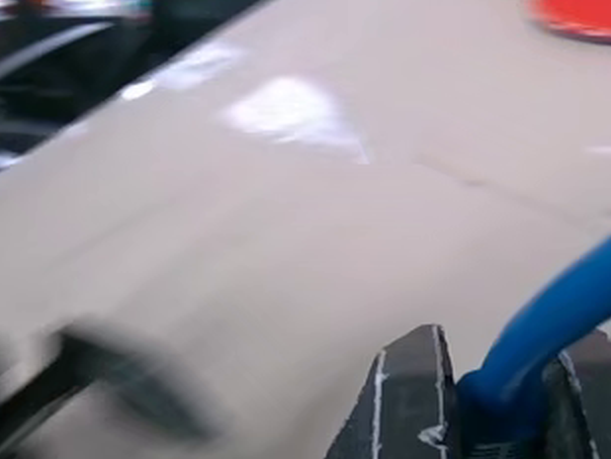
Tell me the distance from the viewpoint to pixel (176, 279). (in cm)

About 43cm.

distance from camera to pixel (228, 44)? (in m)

About 0.71m.

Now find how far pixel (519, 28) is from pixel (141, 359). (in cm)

About 36cm.

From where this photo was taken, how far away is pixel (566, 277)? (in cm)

About 7cm.

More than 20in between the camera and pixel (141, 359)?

No.

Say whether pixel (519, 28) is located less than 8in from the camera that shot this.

No.

